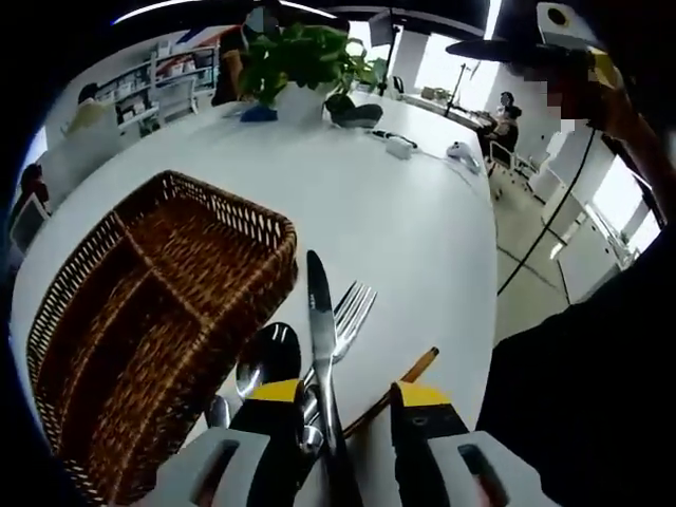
Question: Is the camera more than 0.3 m away from the surface at <415, 350>?
1: Yes
2: No
Answer: 2

Question: Length of the straight line joining the surface at <219, 110> and the surface at <415, 350>?
1: 0.561 m
2: 1.083 m
3: 2.092 m
Answer: 2

Question: Taking the surface at <410, 406> as the reference, how far behind it is the surface at <529, 323> in depth?
1: 1.652 m
2: 0.691 m
3: 0.447 m
4: 1.069 m
Answer: 4

Question: The surface at <190, 257> is less than 0.4 m from camera, true?
1: Yes
2: No
Answer: 1

Question: Is the surface at <219, 110> more in the foreground than the surface at <306, 329>?
1: No
2: Yes
Answer: 1

Question: Give the depth of the surface at <402, 295> relative to the camera.
1: 0.100 m
2: 0.048 m
3: 0.208 m
Answer: 3

